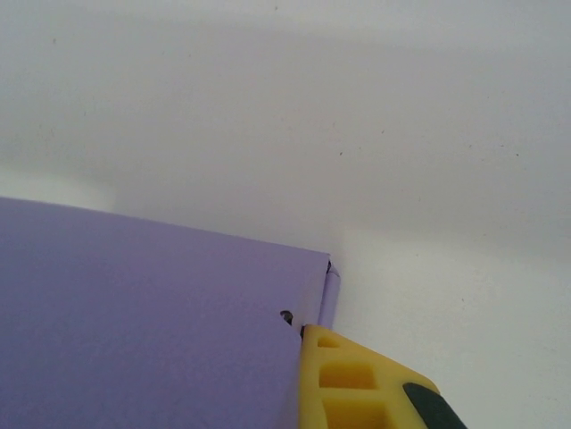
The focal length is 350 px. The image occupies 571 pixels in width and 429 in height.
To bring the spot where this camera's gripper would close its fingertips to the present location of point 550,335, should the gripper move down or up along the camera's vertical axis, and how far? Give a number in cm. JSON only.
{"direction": "down", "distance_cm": 2.7}

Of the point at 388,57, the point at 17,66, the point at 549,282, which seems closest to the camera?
the point at 549,282

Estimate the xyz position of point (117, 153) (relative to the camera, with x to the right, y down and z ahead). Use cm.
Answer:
(-11.2, -4.0, 22.8)

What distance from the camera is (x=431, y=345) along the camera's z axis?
0.605 ft

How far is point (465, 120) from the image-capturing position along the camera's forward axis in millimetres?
199

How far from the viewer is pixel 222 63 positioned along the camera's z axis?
0.746 ft

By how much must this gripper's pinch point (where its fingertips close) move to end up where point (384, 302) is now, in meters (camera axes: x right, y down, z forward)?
(0.052, 0.013, 0.097)

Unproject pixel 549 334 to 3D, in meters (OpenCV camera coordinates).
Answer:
(0.134, 0.062, 0.177)

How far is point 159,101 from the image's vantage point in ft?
0.754

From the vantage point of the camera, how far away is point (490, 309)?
0.183m

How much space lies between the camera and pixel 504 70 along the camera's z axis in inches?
7.88

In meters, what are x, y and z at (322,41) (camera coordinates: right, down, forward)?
(0.022, -0.109, 0.219)

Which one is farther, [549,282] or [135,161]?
[135,161]

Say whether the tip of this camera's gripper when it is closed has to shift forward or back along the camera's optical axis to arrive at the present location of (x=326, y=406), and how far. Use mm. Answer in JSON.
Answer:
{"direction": "back", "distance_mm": 36}

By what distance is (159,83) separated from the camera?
23.2cm

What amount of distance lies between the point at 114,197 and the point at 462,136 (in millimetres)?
216

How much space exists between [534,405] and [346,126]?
17.6 cm

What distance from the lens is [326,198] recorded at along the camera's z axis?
0.670 ft

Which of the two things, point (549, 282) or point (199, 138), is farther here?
point (199, 138)

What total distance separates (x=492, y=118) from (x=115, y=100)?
238mm

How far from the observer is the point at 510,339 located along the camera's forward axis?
0.179 meters

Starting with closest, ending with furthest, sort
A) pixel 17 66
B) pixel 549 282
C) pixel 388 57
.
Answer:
pixel 549 282 → pixel 388 57 → pixel 17 66

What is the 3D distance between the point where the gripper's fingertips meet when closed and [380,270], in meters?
0.113

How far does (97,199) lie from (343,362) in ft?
0.681

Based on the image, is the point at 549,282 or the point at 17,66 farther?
the point at 17,66

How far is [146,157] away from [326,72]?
0.416ft

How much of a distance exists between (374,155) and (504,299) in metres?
0.105
